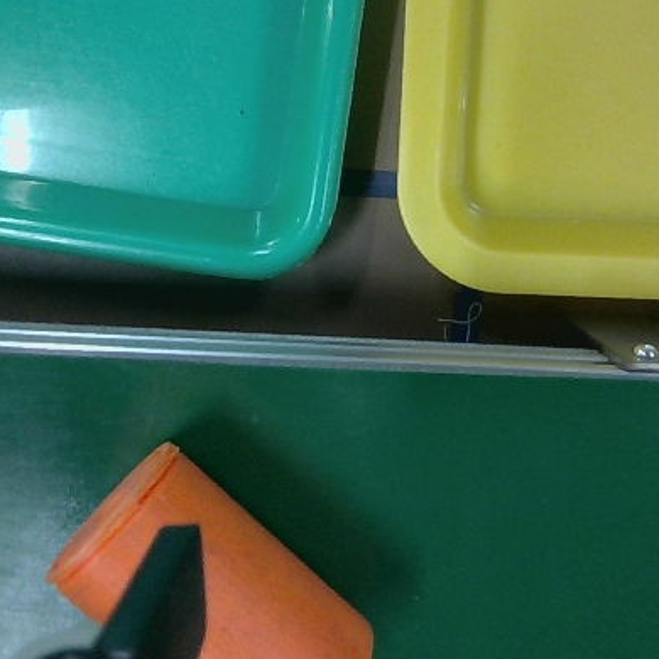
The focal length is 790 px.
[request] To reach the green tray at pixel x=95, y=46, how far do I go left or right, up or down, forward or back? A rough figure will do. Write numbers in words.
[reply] left four inches / up five inches / forward five inches
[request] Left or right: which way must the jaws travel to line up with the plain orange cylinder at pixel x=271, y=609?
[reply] left
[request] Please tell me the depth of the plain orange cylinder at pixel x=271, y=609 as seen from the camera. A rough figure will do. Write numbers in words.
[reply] eight inches
